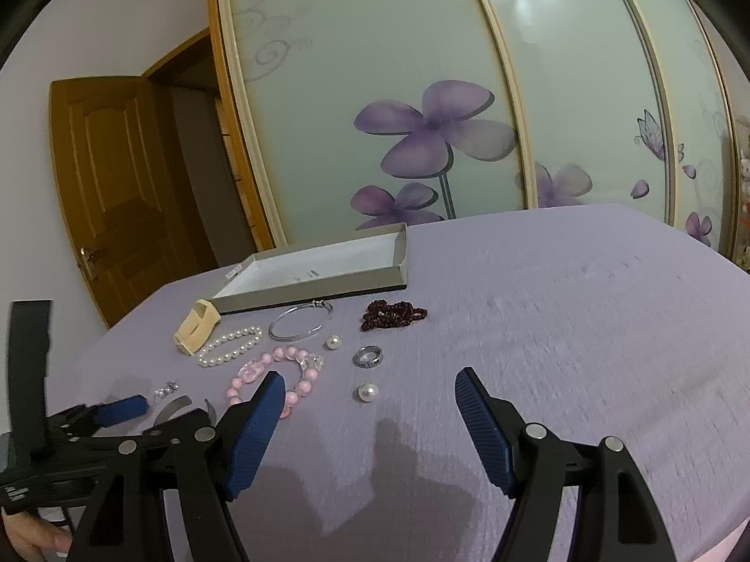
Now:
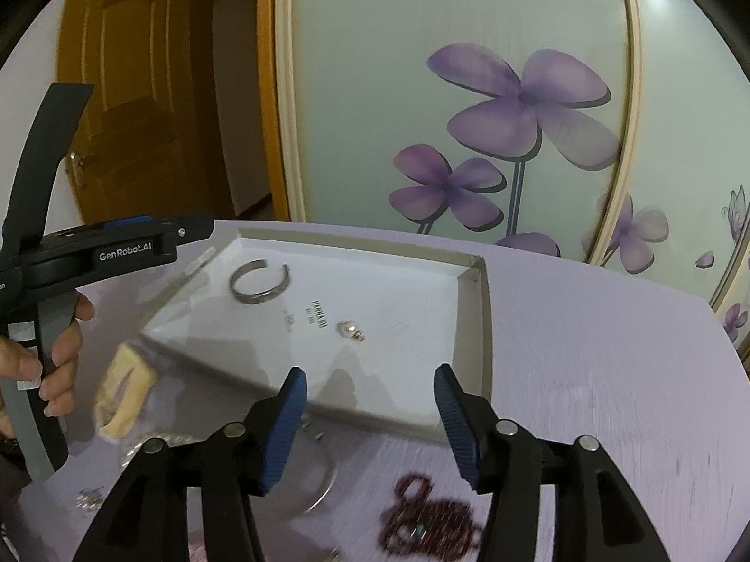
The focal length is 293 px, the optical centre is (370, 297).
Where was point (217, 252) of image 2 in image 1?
[243, 268]
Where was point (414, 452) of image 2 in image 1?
[375, 296]
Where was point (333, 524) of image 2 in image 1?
[334, 330]
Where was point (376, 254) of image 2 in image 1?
[343, 243]
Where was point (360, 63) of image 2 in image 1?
[308, 138]
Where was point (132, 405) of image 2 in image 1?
[205, 326]
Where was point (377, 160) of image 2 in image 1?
[339, 207]
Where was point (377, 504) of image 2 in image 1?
[358, 315]
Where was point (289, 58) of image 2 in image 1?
[256, 145]
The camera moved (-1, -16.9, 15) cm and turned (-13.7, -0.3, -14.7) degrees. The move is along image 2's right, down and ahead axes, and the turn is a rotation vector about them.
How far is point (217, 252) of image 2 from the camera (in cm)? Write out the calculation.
Match in image 1: (243, 268)
Lens distortion: too large to triangulate
Depth ≈ 30.9 cm
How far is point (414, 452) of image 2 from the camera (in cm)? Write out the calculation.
Match in image 1: (375, 296)
Lens distortion: too large to triangulate
Depth ≈ 16.0 cm
